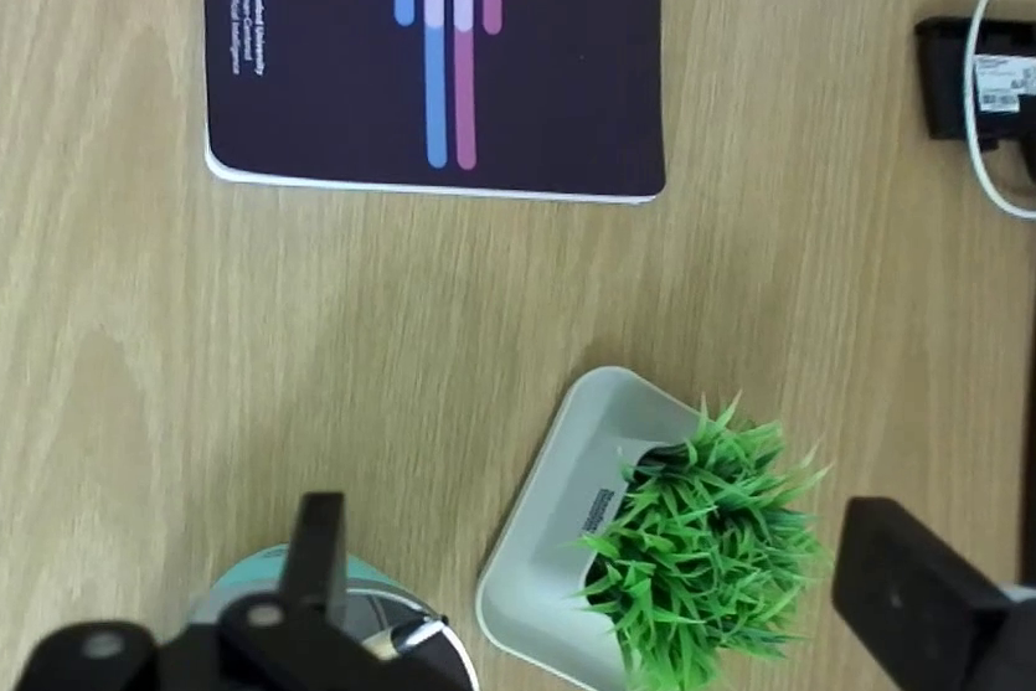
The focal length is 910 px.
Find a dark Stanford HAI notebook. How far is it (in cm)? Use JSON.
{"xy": [441, 102], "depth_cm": 38.8}
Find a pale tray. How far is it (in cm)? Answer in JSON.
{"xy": [526, 592], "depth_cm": 41.0}
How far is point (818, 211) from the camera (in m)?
0.454
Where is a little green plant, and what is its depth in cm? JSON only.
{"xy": [712, 562], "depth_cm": 34.2}
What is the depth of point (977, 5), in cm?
47.7
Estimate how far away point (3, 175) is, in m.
0.343
